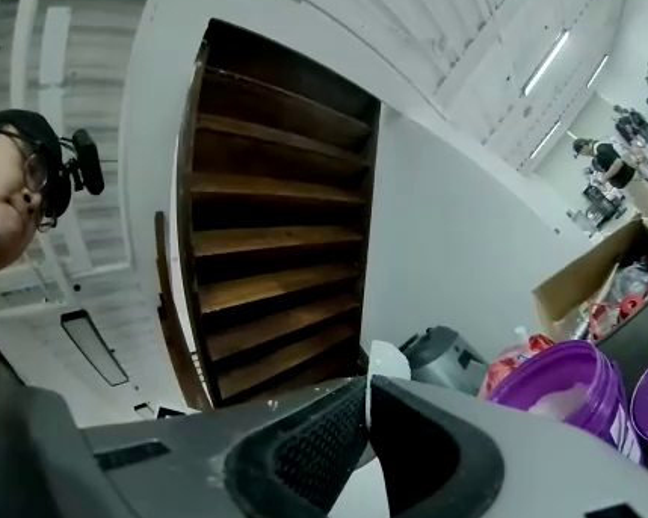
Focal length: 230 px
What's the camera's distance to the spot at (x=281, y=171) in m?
1.29 meters
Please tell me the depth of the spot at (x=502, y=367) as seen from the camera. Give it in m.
0.30 meters
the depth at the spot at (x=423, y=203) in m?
1.41 meters
